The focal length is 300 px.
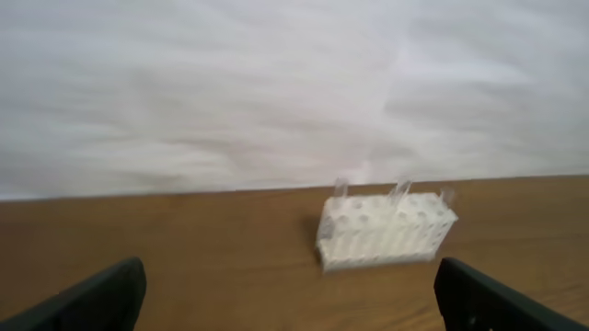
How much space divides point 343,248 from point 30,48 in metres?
0.486

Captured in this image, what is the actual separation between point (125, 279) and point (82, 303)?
1.7 cm

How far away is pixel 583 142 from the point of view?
2.205 ft

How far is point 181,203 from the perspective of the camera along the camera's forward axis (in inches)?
20.21

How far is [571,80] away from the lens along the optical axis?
563mm

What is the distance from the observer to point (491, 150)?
0.628m

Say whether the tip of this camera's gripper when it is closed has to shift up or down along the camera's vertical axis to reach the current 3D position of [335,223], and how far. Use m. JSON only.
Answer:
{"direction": "down", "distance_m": 0.040}

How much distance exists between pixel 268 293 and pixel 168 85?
32.2 centimetres

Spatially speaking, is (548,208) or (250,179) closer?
(250,179)

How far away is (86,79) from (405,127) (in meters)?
0.516

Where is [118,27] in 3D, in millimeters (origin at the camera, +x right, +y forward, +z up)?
(-219, 379, 179)

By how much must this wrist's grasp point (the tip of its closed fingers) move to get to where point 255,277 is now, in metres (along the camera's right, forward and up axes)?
(-0.046, 0.310, -0.116)

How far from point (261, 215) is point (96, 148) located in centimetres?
28.2

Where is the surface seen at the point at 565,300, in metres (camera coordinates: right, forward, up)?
(0.397, 0.426, -0.193)

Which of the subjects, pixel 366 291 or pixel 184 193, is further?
pixel 184 193

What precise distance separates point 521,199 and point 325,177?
1.397ft

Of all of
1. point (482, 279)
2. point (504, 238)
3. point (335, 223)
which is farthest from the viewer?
point (504, 238)

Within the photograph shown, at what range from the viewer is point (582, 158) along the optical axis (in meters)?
0.705

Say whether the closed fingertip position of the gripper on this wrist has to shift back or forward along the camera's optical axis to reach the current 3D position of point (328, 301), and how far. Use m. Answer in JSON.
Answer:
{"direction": "forward", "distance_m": 0.292}

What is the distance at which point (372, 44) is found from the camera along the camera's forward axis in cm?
45.1

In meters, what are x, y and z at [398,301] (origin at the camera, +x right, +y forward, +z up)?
(0.148, 0.399, -0.182)

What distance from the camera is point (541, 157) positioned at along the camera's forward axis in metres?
0.674

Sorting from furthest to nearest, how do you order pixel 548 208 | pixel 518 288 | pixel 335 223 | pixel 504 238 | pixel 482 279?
pixel 548 208, pixel 504 238, pixel 518 288, pixel 335 223, pixel 482 279

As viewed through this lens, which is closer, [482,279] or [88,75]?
[482,279]

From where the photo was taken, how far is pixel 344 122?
0.517 meters

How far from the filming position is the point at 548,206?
2.006 ft

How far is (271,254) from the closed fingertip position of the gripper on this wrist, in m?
0.359
